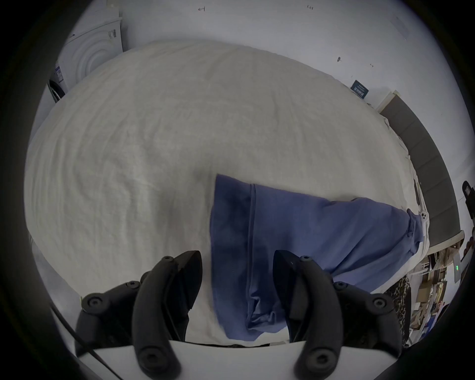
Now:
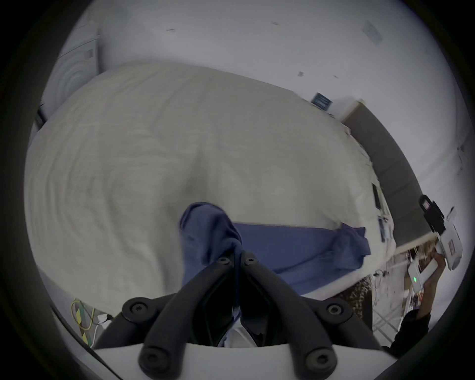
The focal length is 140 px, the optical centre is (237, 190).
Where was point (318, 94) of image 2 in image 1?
[356, 82]
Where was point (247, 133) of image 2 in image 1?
[316, 102]
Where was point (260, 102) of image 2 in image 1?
[312, 78]
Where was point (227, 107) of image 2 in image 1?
[286, 75]
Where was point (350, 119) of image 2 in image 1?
[387, 110]
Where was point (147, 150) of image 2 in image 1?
[207, 96]
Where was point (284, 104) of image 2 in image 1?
[332, 85]
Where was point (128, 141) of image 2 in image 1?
[176, 88]
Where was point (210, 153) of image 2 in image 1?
[289, 111]
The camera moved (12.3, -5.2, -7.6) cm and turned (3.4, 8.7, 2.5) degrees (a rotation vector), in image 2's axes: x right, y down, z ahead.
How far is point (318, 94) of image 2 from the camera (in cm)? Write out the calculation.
Same point in image 1: (356, 82)
Lens distortion: too large to triangulate
Depth ≈ 86.6 cm
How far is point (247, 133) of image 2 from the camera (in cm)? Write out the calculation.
Same point in image 1: (316, 102)
Lens distortion: too large to triangulate
Depth ≈ 40.2 cm
